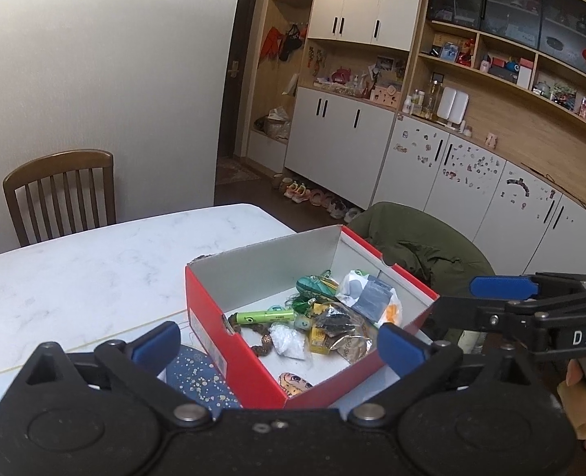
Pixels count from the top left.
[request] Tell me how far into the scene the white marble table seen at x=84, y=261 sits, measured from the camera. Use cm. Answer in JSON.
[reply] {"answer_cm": 45.7}
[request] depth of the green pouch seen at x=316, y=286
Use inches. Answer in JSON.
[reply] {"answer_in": 18.1}
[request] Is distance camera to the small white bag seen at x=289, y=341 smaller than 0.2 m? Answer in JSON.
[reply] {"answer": false}
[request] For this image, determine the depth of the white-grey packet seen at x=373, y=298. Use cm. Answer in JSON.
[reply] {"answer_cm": 43.2}
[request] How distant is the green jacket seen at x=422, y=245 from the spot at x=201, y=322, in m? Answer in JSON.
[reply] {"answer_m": 0.692}
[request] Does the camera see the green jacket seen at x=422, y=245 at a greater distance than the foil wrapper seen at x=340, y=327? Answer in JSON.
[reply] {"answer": true}
